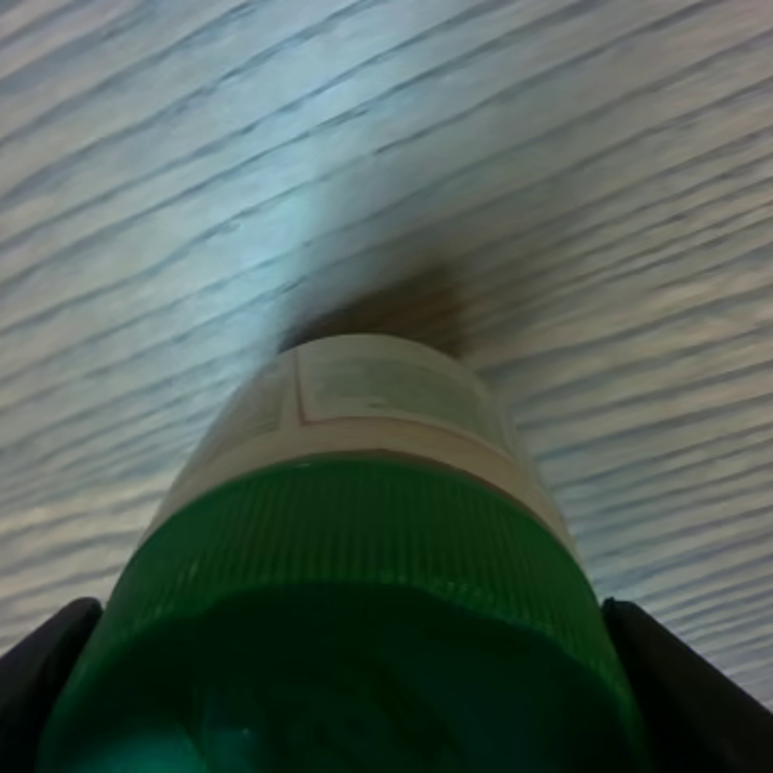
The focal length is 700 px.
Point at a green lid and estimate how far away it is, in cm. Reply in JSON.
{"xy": [346, 561], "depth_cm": 6.5}
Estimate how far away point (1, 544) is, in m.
0.19
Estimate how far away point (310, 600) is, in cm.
6.3
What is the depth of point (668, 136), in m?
0.16
